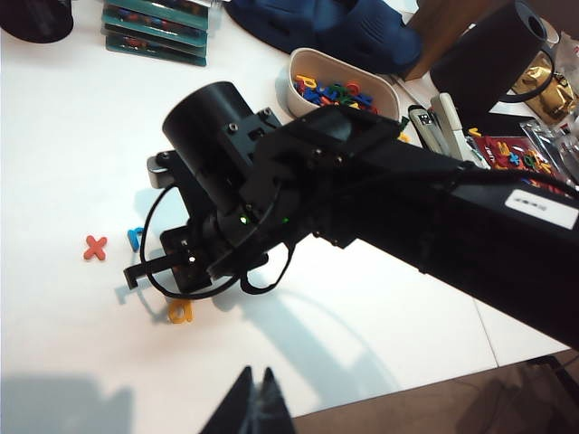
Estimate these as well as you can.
the spot at (487, 163) camera distance: 739 millimetres
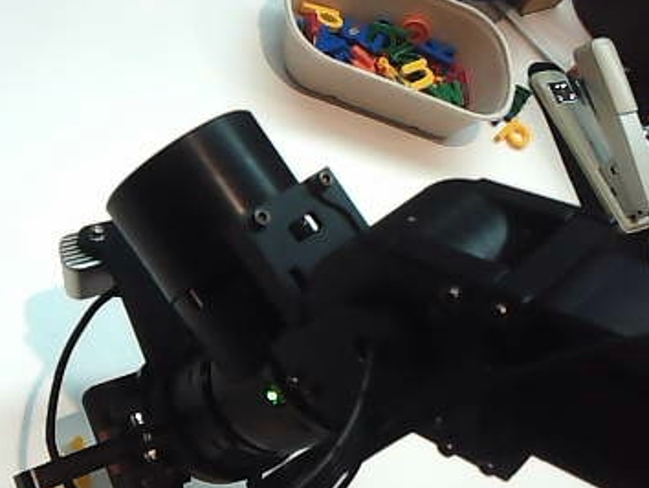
the spot at (420, 342) camera distance: 209 millimetres
